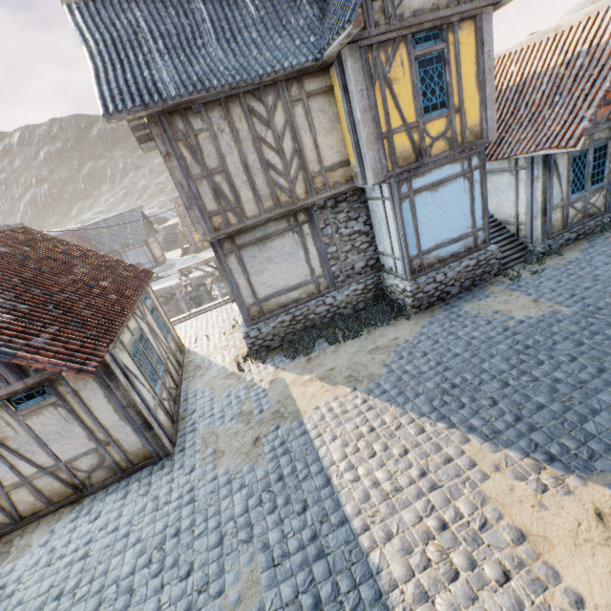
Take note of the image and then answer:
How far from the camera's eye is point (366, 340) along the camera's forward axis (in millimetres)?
8922

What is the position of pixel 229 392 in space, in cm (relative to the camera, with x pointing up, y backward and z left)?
(-248, -866, 215)

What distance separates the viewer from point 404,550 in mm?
4203

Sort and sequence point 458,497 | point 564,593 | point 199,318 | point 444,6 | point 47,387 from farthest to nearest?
point 199,318
point 444,6
point 47,387
point 458,497
point 564,593

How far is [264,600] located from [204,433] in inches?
154

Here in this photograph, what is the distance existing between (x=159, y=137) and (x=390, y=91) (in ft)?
18.2

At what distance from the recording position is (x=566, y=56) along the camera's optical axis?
28.4ft

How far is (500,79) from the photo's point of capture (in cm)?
1057

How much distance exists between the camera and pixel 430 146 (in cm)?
813

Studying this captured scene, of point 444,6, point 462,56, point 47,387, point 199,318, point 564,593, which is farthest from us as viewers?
point 199,318

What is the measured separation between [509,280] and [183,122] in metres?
10.0

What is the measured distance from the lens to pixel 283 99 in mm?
7473

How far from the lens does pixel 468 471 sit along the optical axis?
487 cm

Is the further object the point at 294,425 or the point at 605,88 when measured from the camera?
the point at 605,88

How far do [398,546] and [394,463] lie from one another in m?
1.26

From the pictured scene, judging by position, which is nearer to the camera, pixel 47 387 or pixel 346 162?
pixel 47 387

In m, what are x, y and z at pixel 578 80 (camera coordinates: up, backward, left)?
(6.04, -8.21, -7.33)

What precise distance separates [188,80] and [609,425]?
33.1 feet

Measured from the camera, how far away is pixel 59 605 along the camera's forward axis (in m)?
4.92

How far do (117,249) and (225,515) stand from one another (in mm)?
32323

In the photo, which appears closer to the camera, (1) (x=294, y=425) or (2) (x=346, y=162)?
(1) (x=294, y=425)

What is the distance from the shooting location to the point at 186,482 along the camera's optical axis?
6328mm

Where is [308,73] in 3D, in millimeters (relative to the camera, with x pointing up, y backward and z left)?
(5671, -7453, -82)
